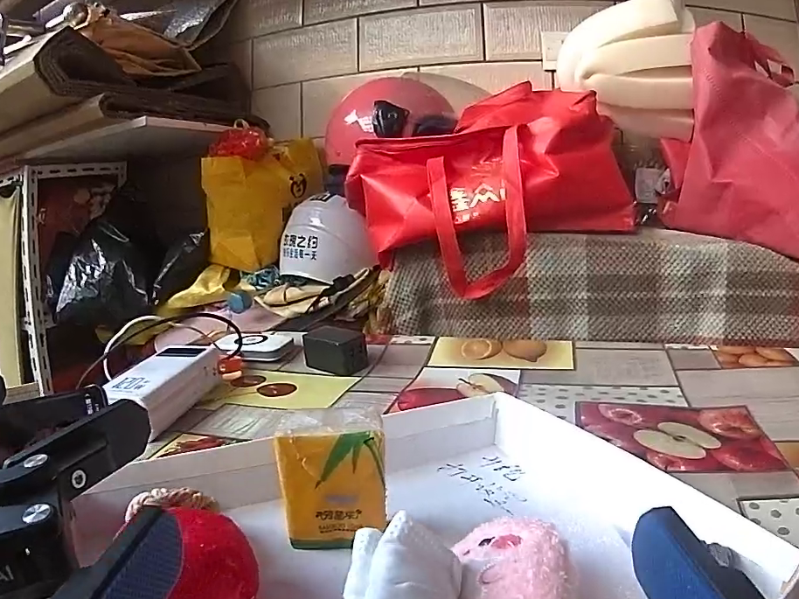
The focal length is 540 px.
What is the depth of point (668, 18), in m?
0.60
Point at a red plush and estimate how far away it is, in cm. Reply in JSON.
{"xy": [207, 574], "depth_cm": 18.9}
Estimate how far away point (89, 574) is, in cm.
7.8
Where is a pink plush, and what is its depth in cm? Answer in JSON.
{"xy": [515, 588], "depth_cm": 17.7}
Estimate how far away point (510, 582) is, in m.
0.18
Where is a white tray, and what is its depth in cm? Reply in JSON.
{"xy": [746, 533], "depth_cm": 20.2}
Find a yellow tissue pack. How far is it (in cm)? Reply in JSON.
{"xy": [330, 481], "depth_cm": 25.5}
